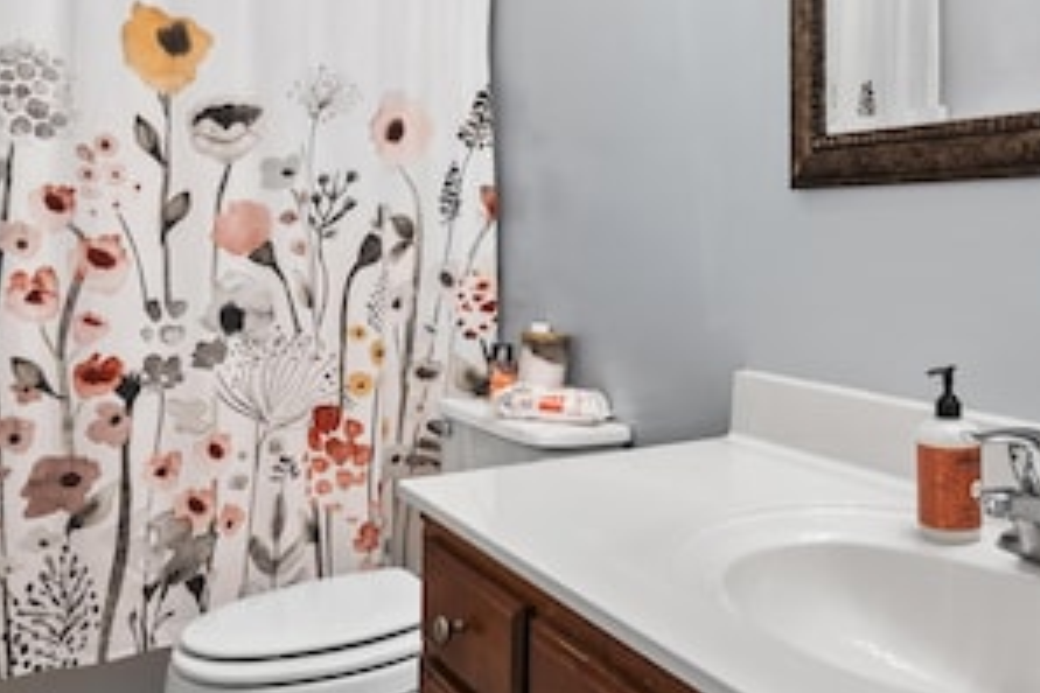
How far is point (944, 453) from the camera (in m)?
1.065
